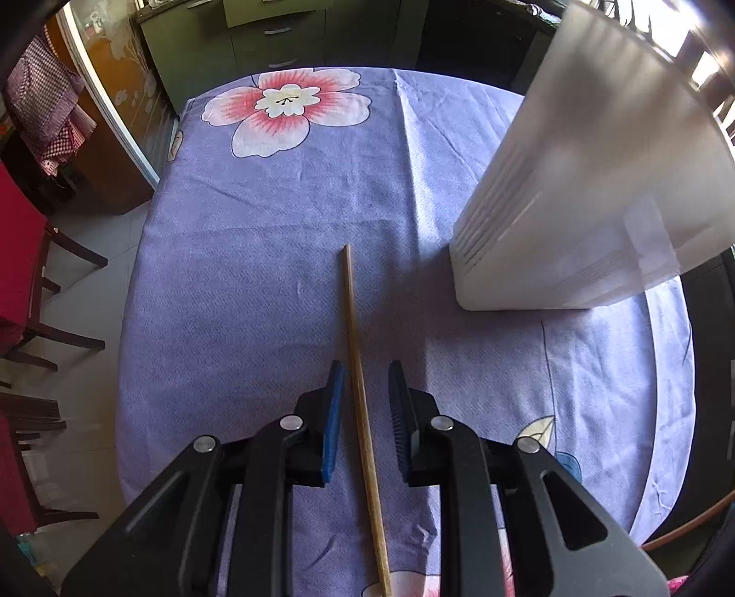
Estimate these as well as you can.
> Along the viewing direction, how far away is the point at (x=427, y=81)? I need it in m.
0.236m
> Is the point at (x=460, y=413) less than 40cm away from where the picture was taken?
Yes
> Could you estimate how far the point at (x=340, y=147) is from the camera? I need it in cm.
19.3cm
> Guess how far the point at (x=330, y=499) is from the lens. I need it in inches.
4.9in
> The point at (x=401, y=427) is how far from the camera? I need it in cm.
8.2cm
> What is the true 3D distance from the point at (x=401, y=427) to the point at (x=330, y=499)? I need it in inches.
3.3in
